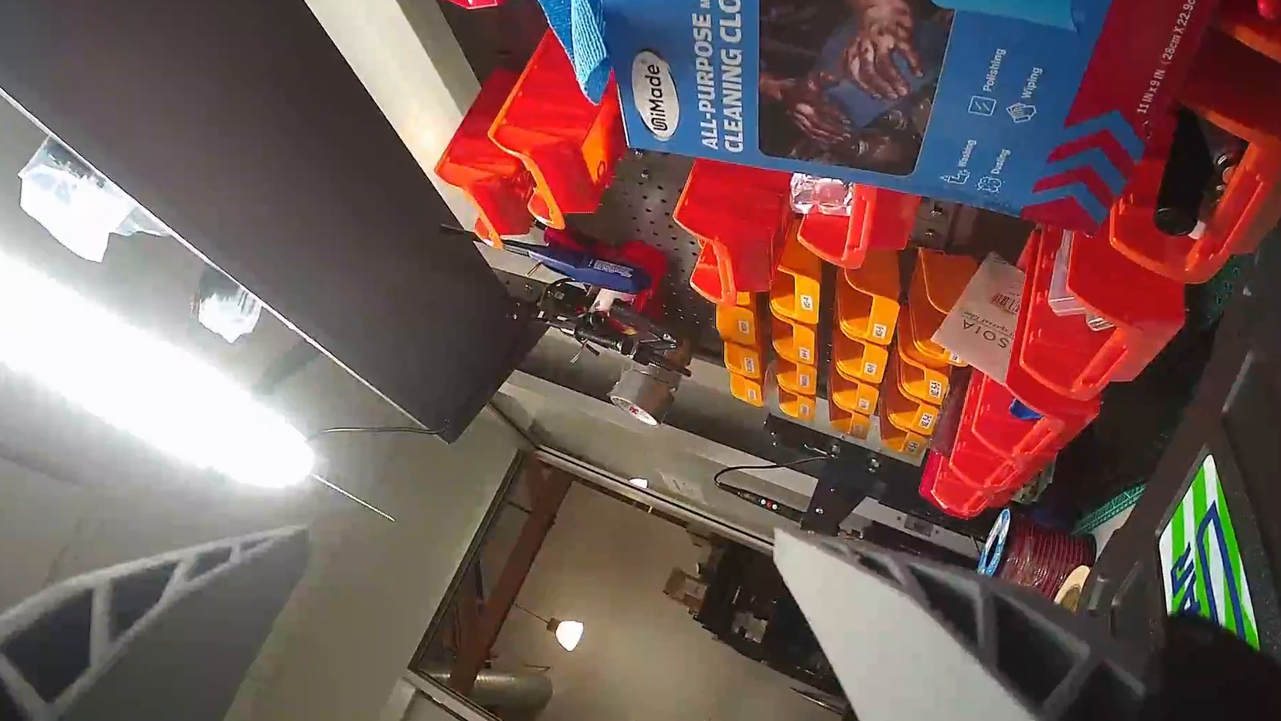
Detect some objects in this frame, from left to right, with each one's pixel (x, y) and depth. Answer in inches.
red plastic bin: [500, 187]; 25.3 in
red plastic bin: [570, 145]; 21.3 in
red plastic bin: [740, 215]; 20.5 in
orange plastic bin: [795, 296]; 27.3 in
orange plastic bin: [867, 295]; 27.3 in
red plastic bin: [879, 218]; 15.9 in
orange plastic bin: [938, 279]; 23.9 in
red plastic bin: [942, 485]; 27.7 in
wire spool: [1018, 549]; 23.3 in
red plastic bin: [1092, 317]; 15.9 in

